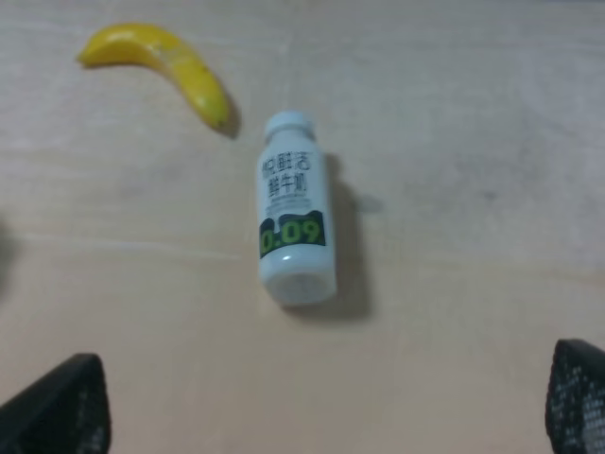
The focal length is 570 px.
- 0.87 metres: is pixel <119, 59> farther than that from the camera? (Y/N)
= N
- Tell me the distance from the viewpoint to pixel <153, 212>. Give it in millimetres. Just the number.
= 460
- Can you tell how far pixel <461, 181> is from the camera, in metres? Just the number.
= 0.46
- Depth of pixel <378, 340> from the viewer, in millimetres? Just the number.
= 377
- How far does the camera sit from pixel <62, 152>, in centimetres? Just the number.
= 51
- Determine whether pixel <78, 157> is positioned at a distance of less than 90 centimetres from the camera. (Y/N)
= Y
